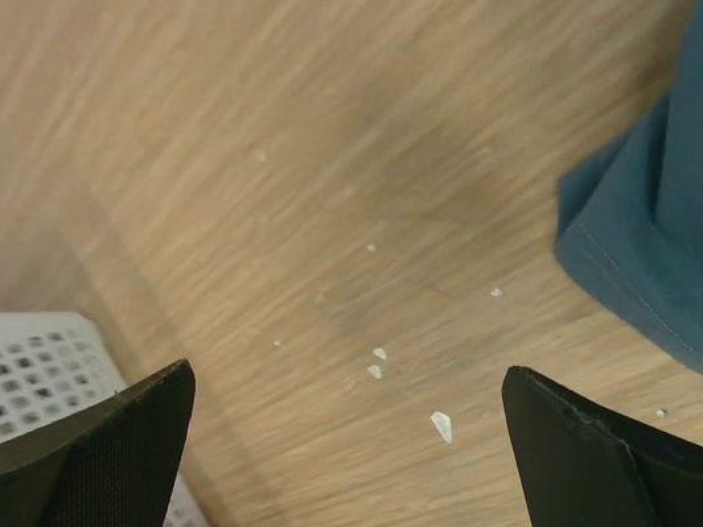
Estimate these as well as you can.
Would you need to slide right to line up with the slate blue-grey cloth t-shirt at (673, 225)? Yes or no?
yes
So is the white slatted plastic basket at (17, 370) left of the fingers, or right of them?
left
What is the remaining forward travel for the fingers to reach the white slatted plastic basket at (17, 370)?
8.0 centimeters
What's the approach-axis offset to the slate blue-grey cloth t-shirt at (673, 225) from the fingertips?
4.0 centimeters
